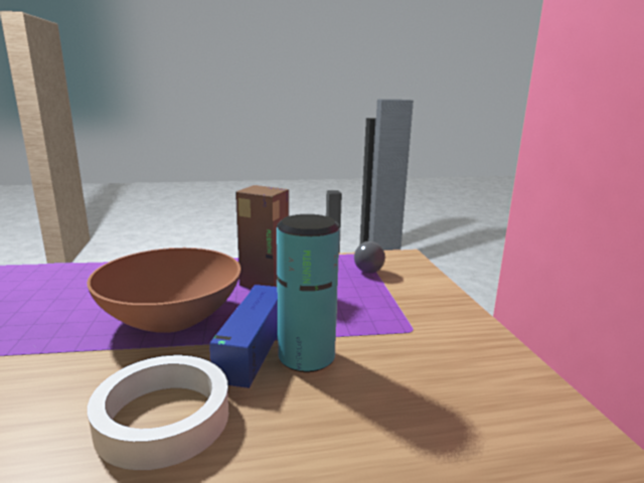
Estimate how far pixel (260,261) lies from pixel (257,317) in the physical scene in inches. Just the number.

6

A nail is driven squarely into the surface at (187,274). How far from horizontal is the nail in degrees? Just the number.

41

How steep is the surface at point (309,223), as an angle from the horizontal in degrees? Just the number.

0

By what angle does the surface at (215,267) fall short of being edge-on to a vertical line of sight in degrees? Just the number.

29

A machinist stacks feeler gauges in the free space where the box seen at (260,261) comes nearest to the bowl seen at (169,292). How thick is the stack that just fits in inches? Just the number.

1

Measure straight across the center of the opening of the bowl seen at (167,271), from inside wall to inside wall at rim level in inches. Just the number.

6

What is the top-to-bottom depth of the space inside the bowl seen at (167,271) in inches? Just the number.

2

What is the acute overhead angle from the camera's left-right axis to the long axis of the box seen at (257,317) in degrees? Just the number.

80

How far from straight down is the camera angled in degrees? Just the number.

71

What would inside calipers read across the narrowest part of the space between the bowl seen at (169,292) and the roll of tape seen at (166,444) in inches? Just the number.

2

